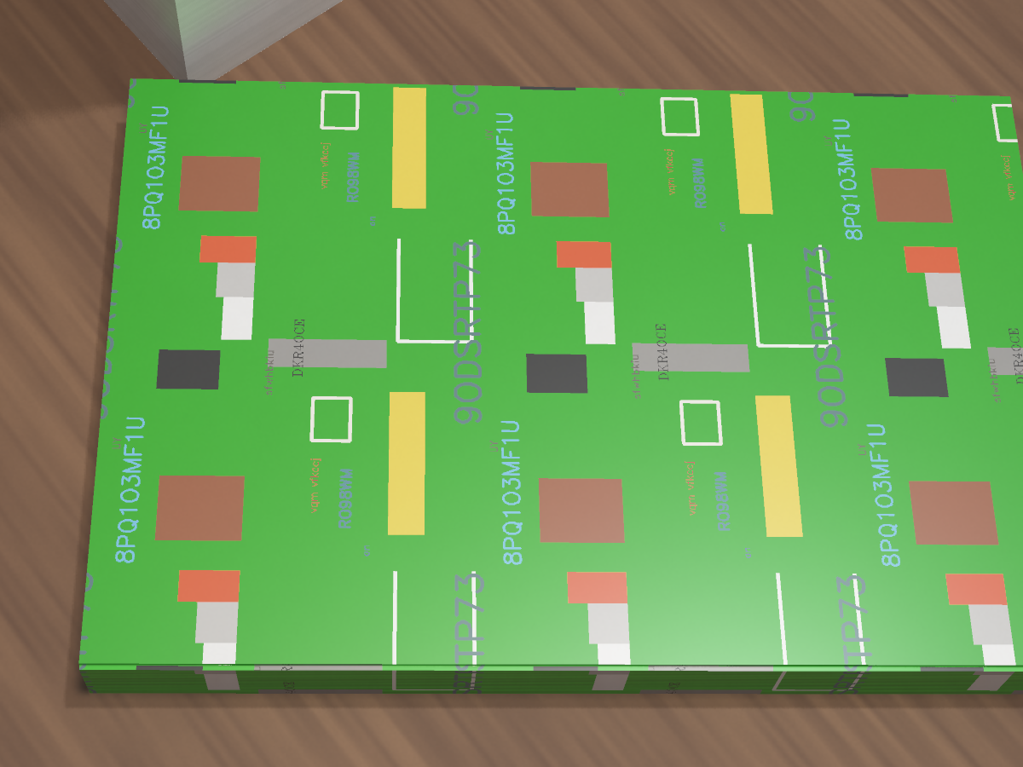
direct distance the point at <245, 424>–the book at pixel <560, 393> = 0.068 m
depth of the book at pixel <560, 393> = 0.411 m
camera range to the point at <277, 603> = 0.386 m
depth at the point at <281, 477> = 0.398 m
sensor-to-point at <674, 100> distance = 0.448 m
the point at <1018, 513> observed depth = 0.405 m
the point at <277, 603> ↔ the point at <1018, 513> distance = 0.158 m
